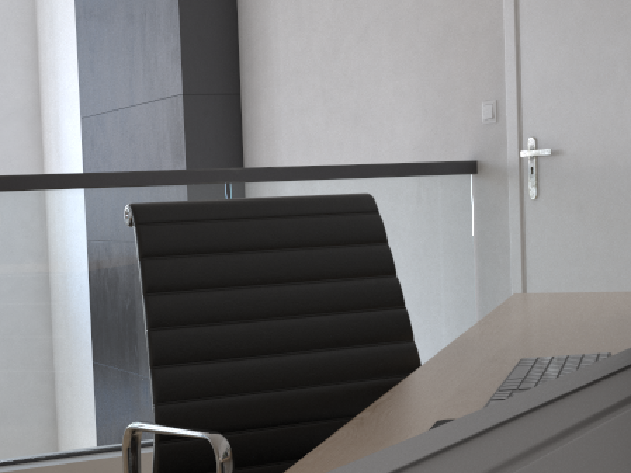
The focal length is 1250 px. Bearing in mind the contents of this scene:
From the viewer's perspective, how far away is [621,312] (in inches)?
94.2

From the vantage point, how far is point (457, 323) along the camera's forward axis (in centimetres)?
464

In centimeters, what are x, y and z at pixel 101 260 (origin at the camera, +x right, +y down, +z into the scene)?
(-68, 8, 394)

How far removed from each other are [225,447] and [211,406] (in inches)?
12.7

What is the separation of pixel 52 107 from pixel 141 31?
98.6 inches

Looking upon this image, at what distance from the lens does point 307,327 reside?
2.03 m

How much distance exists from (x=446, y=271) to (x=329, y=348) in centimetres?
261

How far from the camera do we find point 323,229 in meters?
2.10

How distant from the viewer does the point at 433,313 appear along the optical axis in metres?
4.59

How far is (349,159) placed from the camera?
541cm

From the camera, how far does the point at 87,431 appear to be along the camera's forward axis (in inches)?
154

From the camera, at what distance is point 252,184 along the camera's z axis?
4.21 m

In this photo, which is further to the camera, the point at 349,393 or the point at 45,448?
the point at 45,448

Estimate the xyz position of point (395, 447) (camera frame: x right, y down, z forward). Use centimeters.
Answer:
(2, 5, 32)

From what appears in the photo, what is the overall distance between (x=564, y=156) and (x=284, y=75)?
195 centimetres

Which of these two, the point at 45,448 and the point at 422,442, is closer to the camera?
the point at 422,442

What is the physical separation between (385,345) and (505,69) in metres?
2.58

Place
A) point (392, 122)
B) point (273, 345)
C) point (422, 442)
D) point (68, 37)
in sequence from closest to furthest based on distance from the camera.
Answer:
point (422, 442), point (273, 345), point (392, 122), point (68, 37)

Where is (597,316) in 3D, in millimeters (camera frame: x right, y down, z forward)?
(513, 148, 2331)

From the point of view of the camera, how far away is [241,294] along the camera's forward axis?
6.54 feet

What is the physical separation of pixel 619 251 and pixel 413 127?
47.2 inches

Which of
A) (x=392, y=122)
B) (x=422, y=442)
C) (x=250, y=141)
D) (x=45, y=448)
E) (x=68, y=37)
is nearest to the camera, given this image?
(x=422, y=442)

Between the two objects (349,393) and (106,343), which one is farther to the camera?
(106,343)
